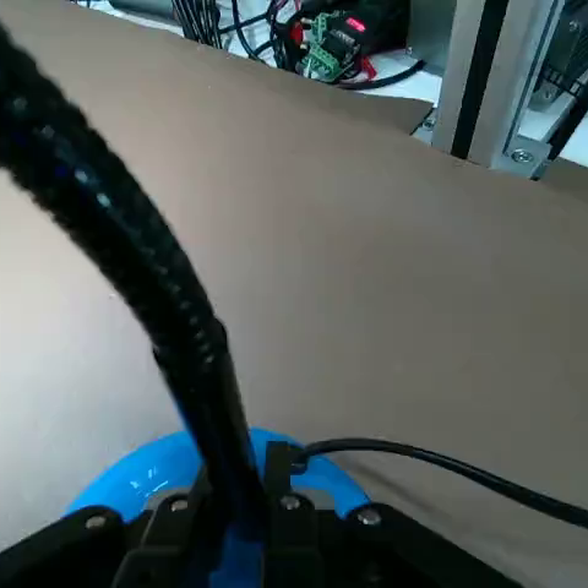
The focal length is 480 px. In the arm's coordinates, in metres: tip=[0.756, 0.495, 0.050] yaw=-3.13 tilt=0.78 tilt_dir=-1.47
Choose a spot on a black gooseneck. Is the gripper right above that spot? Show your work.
Black gooseneck: pixel (147, 263)
Going straight down, the gripper lands at: (251, 462)
Offset right in the image: about 0.004 m
Offset up in the image: about -0.014 m (as if seen from straight overhead; perspective puts the point's pixel above the landing spot)
Image right, in the arm's axes = (cos(yaw), sin(yaw)) = (cos(-3.13), sin(-3.13)) = (-1.000, -0.012)
Image up, in the arm's axes = (-sin(yaw), cos(yaw)) = (0.012, -1.000)
Move = offset right * image right + offset up * image up = 0.004 * (-1.000, -0.012) + (-0.014) * (0.012, -1.000) = (-0.004, 0.014) m
Target = tip + move = (0.756, 0.495) + (-0.004, 0.014) = (0.752, 0.509) m
Length of the move = sqrt((-0.004)^2 + 0.014^2) = 0.015 m
Lined up (within 0.02 m)? 0.015 < 0.02, so yes
